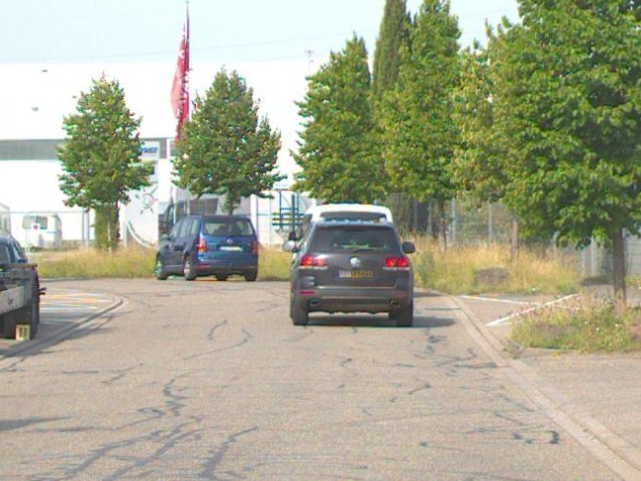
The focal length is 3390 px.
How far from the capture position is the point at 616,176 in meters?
41.9

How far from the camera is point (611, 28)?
4200 cm

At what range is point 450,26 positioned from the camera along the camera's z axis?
7656 cm

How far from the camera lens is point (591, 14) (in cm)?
4212

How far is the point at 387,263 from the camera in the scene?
2073 inches

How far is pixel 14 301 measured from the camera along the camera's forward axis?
147ft
